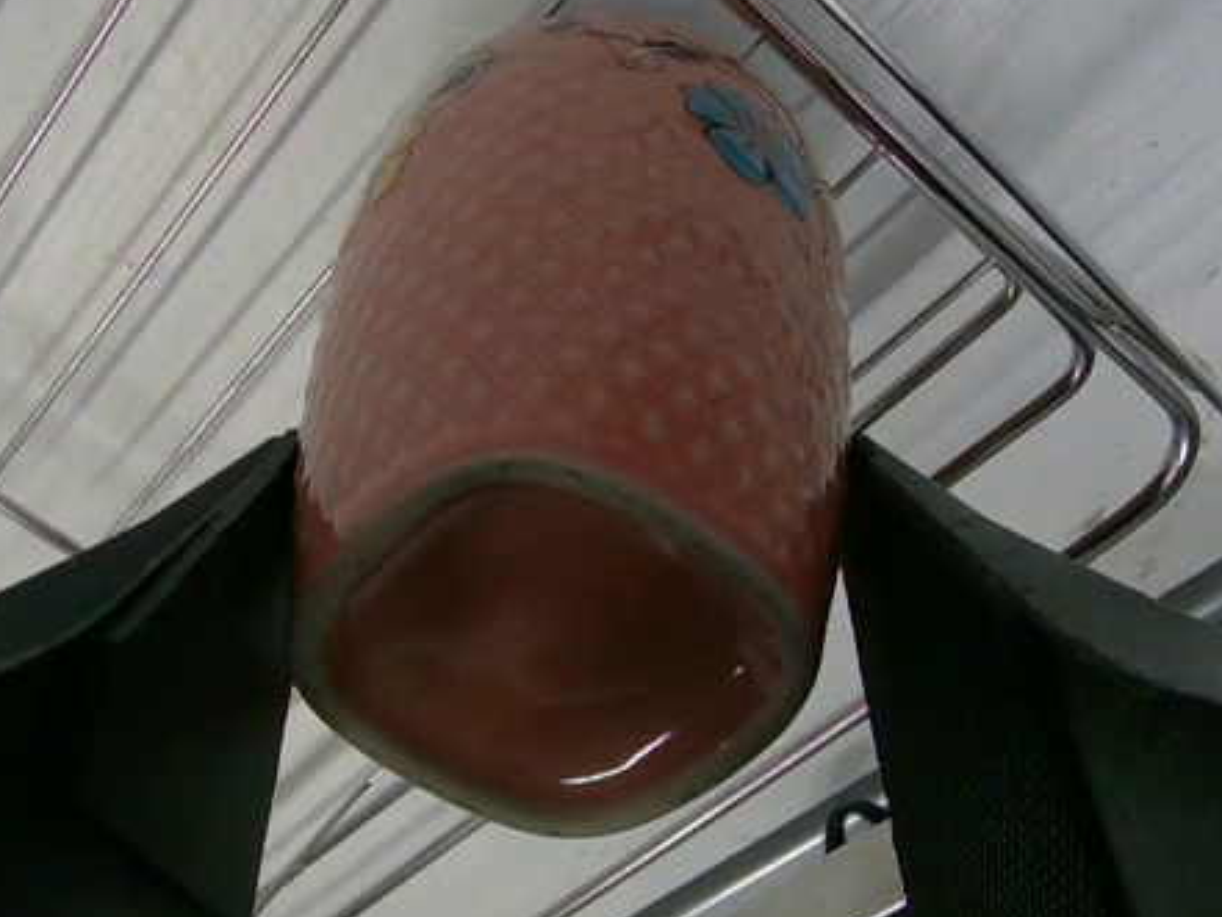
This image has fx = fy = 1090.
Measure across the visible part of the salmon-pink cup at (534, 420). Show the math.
Physical span ≈ 6.1 cm
Endpoints: (308, 402), (841, 446)
Span in the image = √((841 − 308)² + (446 − 402)²) = 535 px
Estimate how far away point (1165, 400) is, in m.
0.242
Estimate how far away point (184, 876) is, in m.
0.100
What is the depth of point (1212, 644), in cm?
8.1
